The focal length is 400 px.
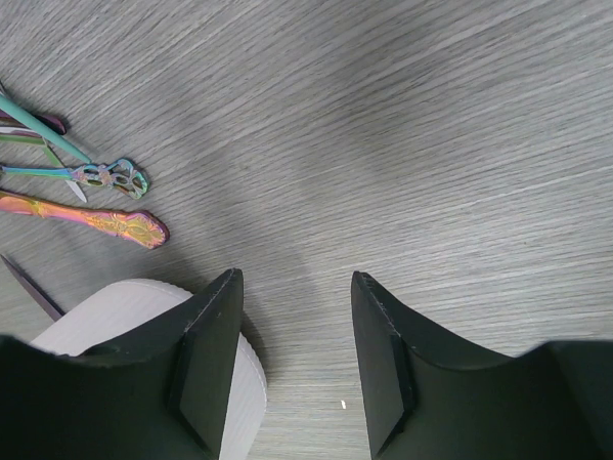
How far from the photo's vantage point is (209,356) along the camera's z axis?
96 mm

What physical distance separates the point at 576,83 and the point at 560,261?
0.243ft

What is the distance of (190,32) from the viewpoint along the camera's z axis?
0.591 ft

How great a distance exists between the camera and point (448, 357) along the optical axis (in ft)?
0.228

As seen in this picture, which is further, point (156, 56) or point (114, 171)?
point (114, 171)

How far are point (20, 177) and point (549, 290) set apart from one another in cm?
33.2

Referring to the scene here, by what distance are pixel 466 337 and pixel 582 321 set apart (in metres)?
0.053

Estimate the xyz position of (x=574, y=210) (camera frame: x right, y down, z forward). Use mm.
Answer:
(108, -8, 160)

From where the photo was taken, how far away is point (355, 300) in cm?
13.6

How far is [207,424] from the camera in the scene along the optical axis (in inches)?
3.77

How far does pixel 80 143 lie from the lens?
0.240 metres

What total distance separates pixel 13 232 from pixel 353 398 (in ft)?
0.958

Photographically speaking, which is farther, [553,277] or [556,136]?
[553,277]

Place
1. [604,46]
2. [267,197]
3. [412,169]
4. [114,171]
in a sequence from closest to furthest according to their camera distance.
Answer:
[604,46] < [412,169] < [267,197] < [114,171]

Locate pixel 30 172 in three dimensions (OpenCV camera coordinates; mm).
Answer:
(-187, -39, 267)

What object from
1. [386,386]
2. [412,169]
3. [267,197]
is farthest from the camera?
[267,197]

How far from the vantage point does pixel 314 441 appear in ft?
1.013

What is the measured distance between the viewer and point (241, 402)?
229 millimetres

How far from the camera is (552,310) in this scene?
0.185 m

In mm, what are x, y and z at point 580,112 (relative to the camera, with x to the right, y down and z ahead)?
(98, -42, 143)

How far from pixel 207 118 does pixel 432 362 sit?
171 mm

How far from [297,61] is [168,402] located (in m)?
0.144

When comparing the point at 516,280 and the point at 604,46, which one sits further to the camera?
the point at 516,280
